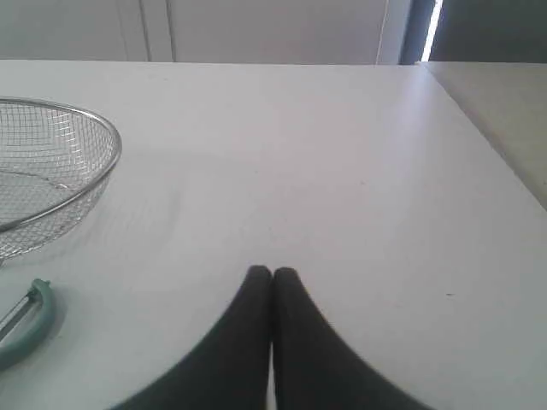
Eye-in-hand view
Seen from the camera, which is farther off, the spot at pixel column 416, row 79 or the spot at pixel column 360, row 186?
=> the spot at pixel column 416, row 79
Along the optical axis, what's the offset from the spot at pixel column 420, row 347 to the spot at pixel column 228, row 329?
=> roughly -19 centimetres
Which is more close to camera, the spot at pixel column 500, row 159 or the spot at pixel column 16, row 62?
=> the spot at pixel column 500, row 159
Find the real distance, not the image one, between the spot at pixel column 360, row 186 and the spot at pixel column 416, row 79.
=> roughly 30 centimetres
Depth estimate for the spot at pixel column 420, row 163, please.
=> roughly 45 centimetres
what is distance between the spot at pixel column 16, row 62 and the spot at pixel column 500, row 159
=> roughly 71 centimetres
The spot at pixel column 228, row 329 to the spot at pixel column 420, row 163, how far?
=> roughly 40 centimetres
